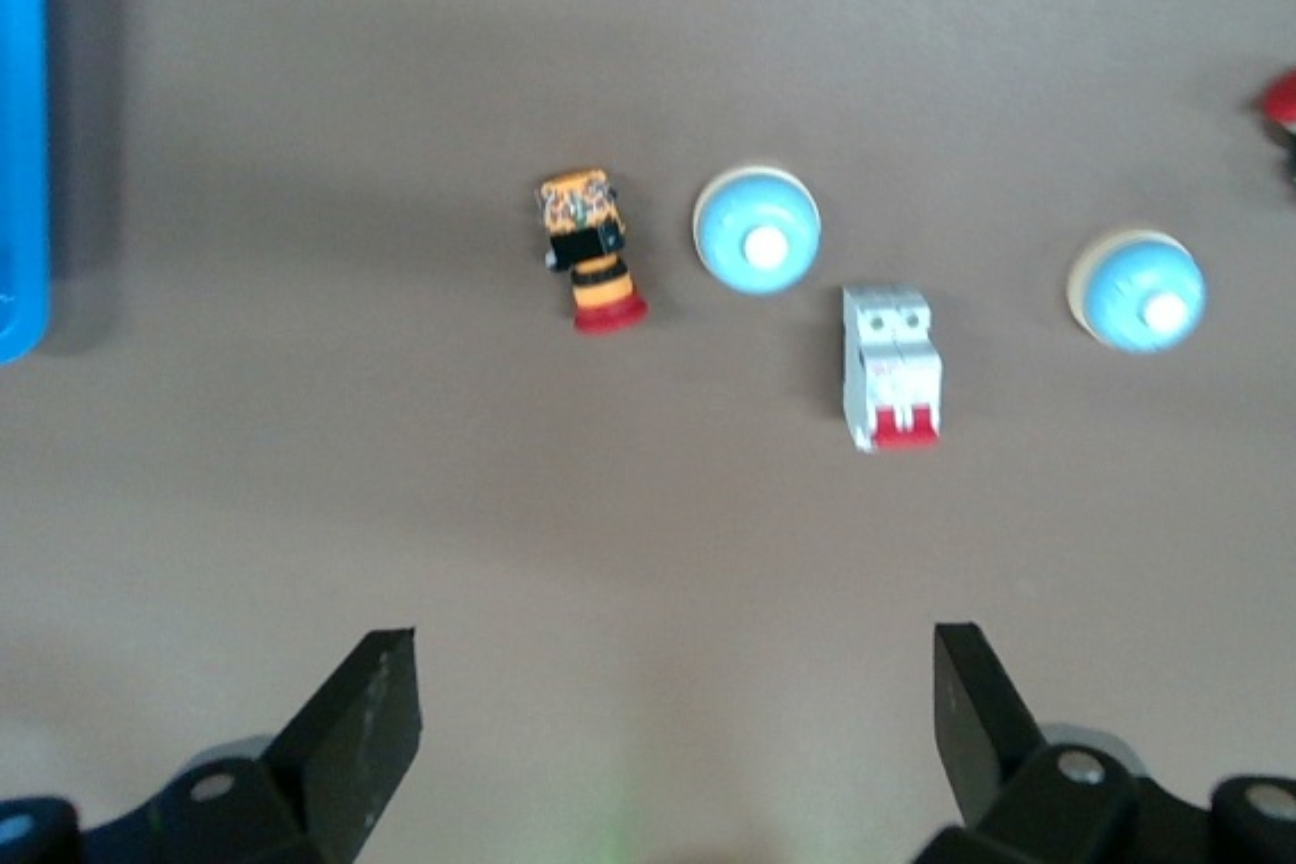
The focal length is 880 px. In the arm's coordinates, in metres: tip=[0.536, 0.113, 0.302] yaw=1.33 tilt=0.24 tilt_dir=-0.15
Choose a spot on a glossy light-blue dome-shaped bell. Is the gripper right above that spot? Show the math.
Glossy light-blue dome-shaped bell: at (1133, 289)
Spot straight below the gripper: (690, 228)
Error right in the image ≈ 0.221 m
Error up in the image ≈ -0.027 m
Image right, in the arm's axes = (cos(yaw), sin(yaw)) = (cos(1.33), sin(1.33)) = (0.238, 0.971)
Image up, in the arm's axes = (-sin(yaw), cos(yaw)) = (-0.971, 0.238)
Move = error right × image right + error up × image up = 0.221 × (0.238, 0.971) + (-0.027) × (-0.971, 0.238) = (0.079, 0.208) m
Goal = tip + move = (0.536, 0.113) + (0.079, 0.208) = (0.615, 0.321) m
Length of the move = √(0.079² + 0.208²) = 0.222 m
Lined up (within 0.02 m)? 0.222 ≥ 0.02, so no
